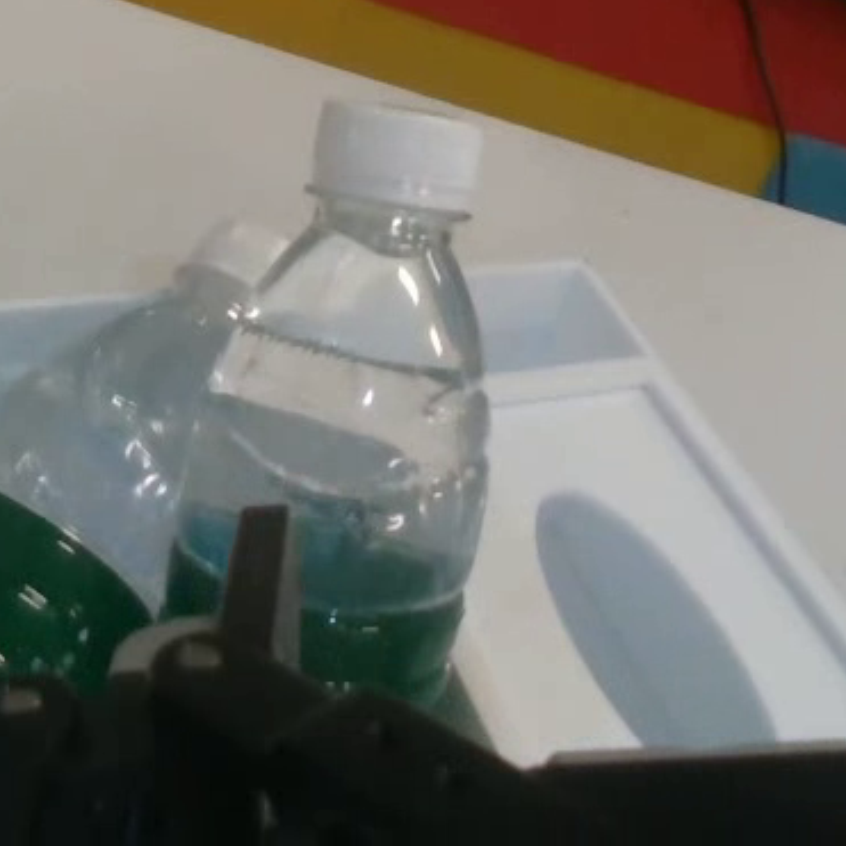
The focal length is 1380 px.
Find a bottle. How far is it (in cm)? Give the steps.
Pixel: (345, 411)
Edge pixels: (216, 368), (487, 421)
Size in pixels = sqrt((487 - 216)^2 + (421 - 368)^2) = 276 px
Actual size: about 5.4 cm
Distance = focal length * actual size / size in pixels = 1380 * 5.4 / 276 = 27.0 cm
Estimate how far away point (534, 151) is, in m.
0.600
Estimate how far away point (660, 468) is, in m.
0.357
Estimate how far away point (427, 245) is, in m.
0.260
